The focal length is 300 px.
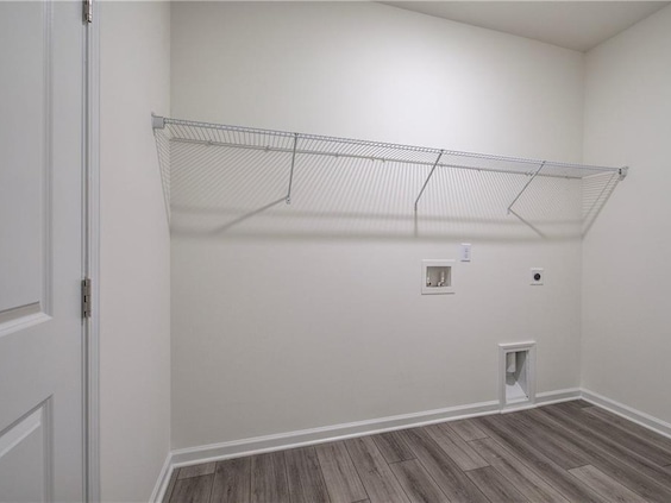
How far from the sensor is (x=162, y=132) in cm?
149

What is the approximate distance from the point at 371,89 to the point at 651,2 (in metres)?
1.81

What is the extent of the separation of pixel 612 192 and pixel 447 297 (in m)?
1.44

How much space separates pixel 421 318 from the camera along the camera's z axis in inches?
75.1

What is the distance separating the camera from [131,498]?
3.63 feet

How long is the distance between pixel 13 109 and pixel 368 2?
1.93 meters

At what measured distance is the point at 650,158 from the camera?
1.81 metres

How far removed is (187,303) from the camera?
160cm

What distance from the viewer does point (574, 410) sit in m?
2.02

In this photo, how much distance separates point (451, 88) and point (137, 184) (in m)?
1.91

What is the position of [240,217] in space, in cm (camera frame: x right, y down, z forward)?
(-51, -19, 165)

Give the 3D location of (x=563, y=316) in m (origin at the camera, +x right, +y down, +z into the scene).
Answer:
(1.74, 0.50, 2.16)

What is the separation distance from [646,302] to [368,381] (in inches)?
73.9

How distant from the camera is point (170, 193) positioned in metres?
1.57

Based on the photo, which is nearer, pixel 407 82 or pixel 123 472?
pixel 123 472

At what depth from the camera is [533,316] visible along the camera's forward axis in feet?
6.89

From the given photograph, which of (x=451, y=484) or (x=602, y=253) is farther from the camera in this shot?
(x=602, y=253)

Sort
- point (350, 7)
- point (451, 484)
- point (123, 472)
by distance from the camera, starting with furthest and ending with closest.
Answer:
1. point (350, 7)
2. point (451, 484)
3. point (123, 472)

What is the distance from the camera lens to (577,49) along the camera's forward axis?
85.5 inches

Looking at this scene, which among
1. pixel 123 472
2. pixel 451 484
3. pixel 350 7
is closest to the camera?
pixel 123 472

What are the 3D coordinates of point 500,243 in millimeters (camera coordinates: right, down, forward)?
(1176, -60, 2039)

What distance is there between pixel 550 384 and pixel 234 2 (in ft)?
10.6

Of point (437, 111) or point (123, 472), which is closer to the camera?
point (123, 472)
